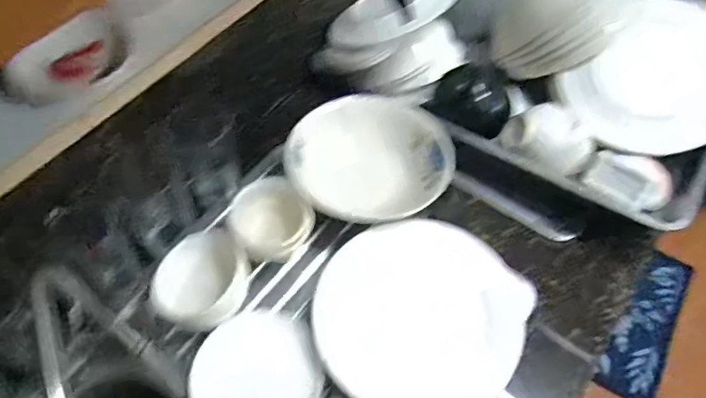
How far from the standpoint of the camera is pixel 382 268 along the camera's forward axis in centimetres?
66.8

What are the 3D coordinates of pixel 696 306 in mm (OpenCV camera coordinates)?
(1072, 335, 1679)

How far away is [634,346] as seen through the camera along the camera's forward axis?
1.459 m

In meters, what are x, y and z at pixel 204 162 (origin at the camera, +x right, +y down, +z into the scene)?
(-0.199, -0.049, 0.723)

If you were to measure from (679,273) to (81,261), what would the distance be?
1.616 metres

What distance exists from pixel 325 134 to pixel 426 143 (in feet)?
0.476

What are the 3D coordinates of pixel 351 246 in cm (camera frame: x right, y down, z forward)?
(-0.2, 6.0, 67.3)

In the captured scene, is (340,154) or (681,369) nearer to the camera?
(340,154)

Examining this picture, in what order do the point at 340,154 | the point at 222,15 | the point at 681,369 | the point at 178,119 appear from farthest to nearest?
the point at 681,369, the point at 340,154, the point at 178,119, the point at 222,15

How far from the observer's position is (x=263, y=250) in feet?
2.293

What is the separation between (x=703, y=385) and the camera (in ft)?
5.610

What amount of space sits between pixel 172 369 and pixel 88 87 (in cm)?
40.2

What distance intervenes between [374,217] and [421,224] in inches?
3.16

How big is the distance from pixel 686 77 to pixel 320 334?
2.160 ft

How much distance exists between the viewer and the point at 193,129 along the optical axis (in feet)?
2.320

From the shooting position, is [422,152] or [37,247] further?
[422,152]

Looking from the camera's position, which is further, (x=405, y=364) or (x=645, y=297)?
(x=645, y=297)

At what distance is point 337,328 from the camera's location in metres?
0.635

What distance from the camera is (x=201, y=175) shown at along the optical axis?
72.5 cm

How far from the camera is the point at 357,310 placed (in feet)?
2.133

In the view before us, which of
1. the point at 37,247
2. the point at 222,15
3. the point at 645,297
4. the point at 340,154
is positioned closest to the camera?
the point at 222,15

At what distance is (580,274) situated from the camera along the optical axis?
745mm

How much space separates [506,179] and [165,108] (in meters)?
0.460
